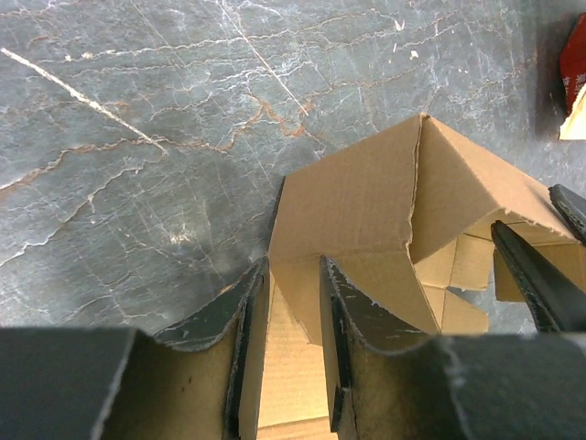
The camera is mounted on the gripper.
depth of the raised panel near <352, 197>
Answer in mm. A rough figure will do. Leave out the unit. 157
depth of pixel <219, 35>
Answer in mm. A rough figure will do. Leave out the unit. 185
depth of pixel <236, 298>
Answer in mm. A rough figure will do. Leave out the unit. 100
